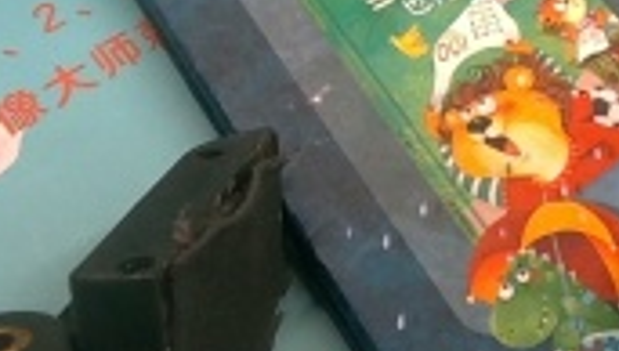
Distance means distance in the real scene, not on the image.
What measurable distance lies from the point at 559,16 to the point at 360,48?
0.029 meters

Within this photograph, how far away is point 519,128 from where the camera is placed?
0.098m

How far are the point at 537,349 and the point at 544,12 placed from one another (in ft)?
0.159

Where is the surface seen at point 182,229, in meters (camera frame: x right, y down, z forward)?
(-0.011, 0.005, 0.073)

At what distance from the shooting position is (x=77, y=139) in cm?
12.5

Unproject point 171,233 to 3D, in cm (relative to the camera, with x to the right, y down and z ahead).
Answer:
(-1.2, 0.5, 7.2)

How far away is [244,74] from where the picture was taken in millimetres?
104

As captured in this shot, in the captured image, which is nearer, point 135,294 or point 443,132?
point 135,294

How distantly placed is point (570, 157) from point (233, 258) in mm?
46

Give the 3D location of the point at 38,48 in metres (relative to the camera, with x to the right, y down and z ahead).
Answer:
(-0.042, -0.020, 0.132)

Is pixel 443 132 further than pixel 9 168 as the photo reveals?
No

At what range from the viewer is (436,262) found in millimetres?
92

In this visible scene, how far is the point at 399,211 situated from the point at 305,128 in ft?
0.053

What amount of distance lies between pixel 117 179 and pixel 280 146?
27 millimetres

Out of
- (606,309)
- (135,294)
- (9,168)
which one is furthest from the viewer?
(9,168)

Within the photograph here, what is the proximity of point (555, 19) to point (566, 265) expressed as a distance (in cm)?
3.7

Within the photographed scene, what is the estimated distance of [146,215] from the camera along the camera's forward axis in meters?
0.076

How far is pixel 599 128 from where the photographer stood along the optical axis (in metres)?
0.098

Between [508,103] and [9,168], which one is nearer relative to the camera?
[508,103]

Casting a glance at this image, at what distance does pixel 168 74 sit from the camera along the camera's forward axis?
0.115m

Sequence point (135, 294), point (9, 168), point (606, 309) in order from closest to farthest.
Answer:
1. point (135, 294)
2. point (606, 309)
3. point (9, 168)

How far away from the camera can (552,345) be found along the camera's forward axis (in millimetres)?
87

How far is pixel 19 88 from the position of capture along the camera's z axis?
0.422 feet
